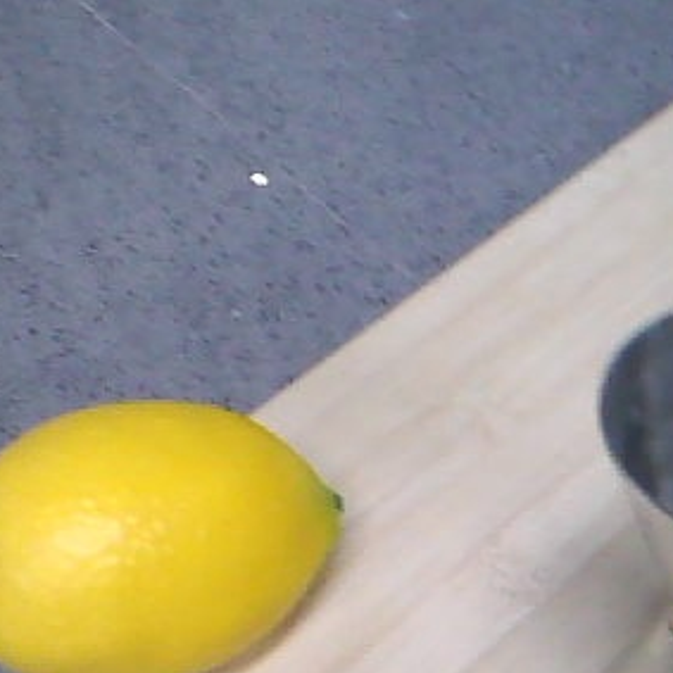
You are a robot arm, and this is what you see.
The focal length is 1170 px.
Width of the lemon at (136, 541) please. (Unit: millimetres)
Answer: I'd put it at 75 millimetres.
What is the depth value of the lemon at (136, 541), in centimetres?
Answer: Depth: 24.5 centimetres.
